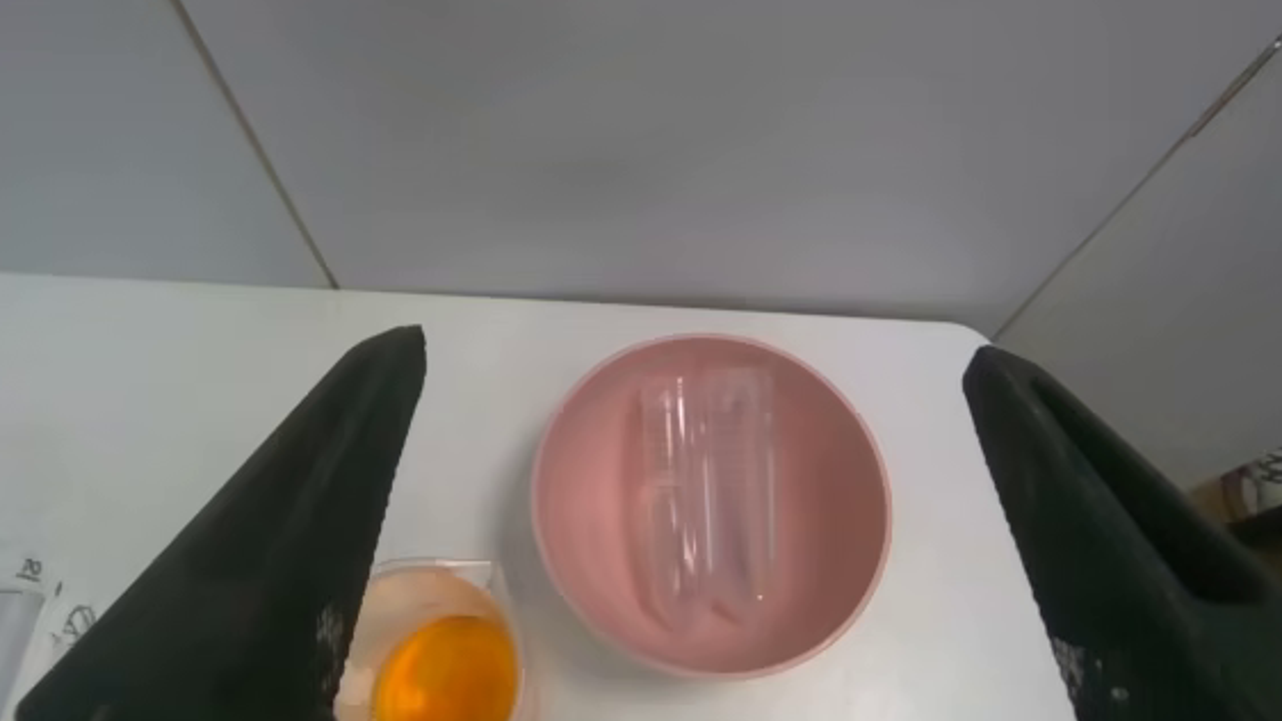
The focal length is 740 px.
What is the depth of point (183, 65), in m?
0.286
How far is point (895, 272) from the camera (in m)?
0.397
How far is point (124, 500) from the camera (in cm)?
36.7
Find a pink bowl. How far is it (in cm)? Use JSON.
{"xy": [865, 544], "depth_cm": 30.6}
